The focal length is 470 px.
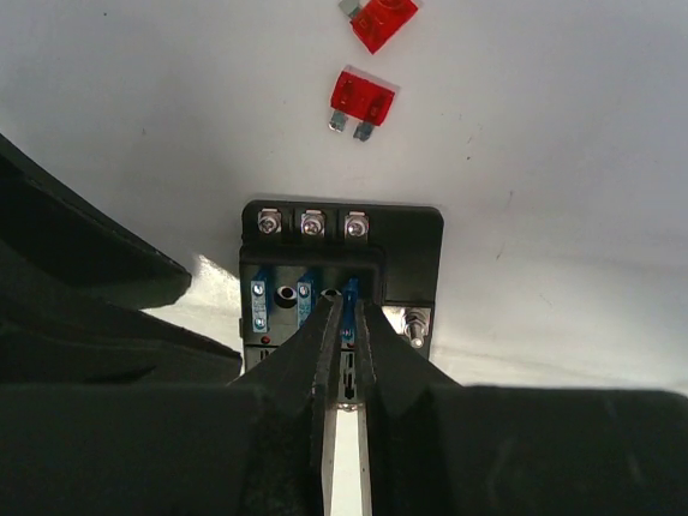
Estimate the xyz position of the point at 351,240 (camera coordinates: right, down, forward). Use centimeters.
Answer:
(0.3, -0.6, 16.4)

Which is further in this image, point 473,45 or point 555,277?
point 555,277

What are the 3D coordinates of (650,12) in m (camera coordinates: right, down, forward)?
(0.094, -0.075, 0.140)

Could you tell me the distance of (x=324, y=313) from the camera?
125mm

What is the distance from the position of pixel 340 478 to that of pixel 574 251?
141 mm

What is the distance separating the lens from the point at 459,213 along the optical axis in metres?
0.17

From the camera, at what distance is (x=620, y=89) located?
148 mm

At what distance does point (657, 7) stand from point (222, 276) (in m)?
0.17

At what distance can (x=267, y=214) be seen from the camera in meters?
0.16

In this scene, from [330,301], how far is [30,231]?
0.09m

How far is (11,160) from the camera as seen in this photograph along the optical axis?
12.4 cm

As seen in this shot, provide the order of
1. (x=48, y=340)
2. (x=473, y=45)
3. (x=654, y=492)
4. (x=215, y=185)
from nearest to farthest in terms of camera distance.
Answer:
(x=654, y=492) < (x=48, y=340) < (x=473, y=45) < (x=215, y=185)

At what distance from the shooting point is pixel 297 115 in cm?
15.6

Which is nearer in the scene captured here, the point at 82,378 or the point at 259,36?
the point at 82,378

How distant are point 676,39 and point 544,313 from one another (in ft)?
0.33

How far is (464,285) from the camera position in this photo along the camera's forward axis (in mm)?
176

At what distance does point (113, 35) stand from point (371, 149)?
90mm

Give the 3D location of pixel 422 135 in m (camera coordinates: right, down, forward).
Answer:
(0.026, -0.041, 0.157)

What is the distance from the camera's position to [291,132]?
15.8cm

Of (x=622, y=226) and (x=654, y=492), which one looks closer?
(x=654, y=492)

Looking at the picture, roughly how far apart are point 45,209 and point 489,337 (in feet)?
0.51

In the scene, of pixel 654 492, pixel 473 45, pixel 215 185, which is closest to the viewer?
pixel 654 492

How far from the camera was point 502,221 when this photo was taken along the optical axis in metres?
0.17
